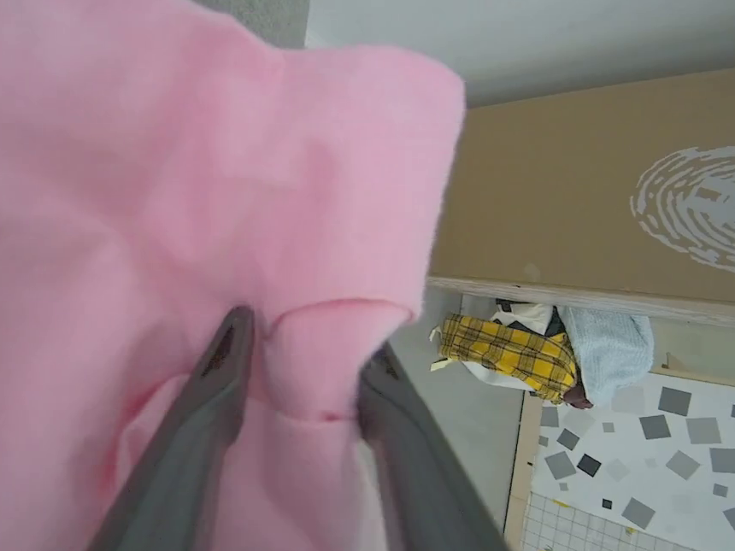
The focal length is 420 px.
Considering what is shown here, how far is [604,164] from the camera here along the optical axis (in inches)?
19.82

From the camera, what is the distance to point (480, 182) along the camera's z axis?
589mm

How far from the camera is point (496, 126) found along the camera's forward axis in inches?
23.17

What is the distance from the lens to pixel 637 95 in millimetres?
494

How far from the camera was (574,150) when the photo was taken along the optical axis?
525 mm

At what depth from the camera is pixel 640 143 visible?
1.591 feet
